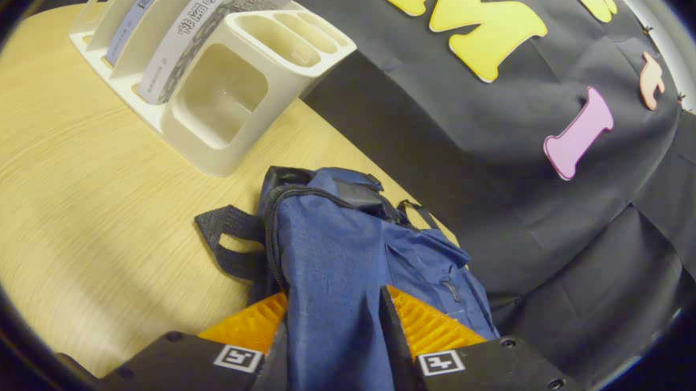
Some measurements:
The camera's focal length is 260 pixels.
For this image, determine the depth of the point at (504,200). Answer in a sentence. The point at (504,200) sits about 63.8 cm away.
Which has the larger distance to the camera, the point at (408,24) or the black strap @ (227,240)? Answer in a sentence. The more distant is the point at (408,24).
Which is nearest the camera out of the point at (278,42) and the point at (515,311)? Tell me briefly. Closer: the point at (278,42)
The point at (510,209): less than 100 cm from camera? True or false? true
